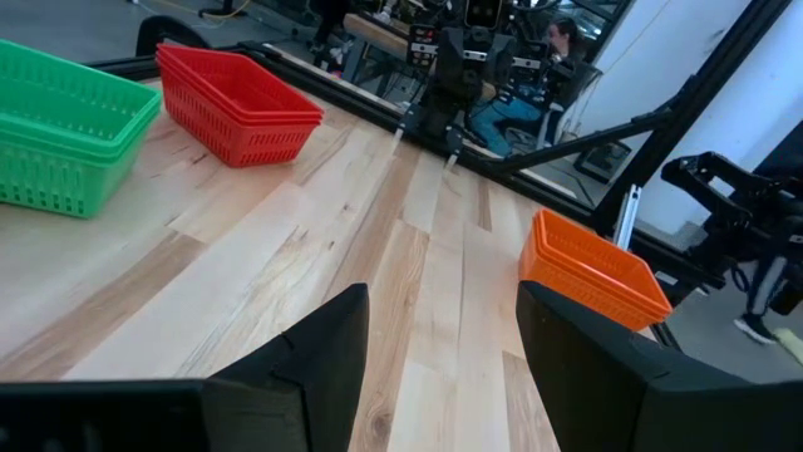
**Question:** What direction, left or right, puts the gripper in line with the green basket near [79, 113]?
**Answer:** Should be left.

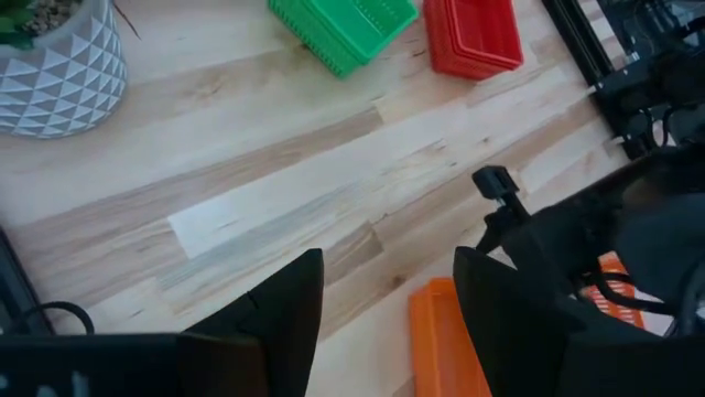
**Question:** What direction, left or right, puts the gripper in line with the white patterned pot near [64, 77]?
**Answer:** Should be left.

